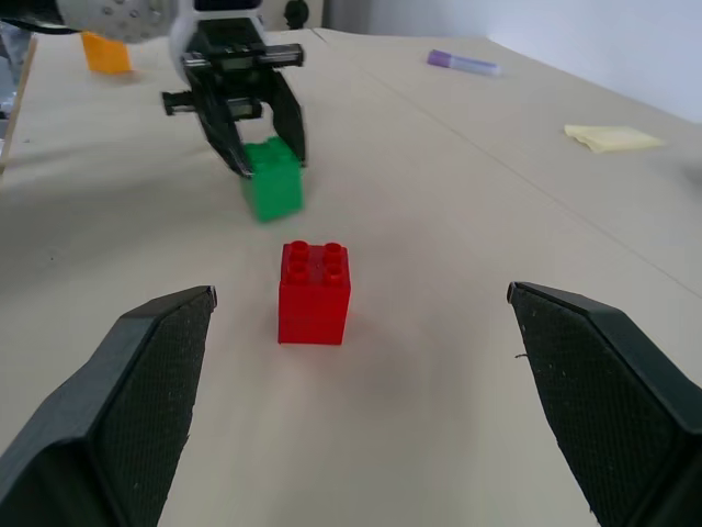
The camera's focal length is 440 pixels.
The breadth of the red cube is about 30 mm.
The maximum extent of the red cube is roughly 47 mm.
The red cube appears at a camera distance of 188 mm.
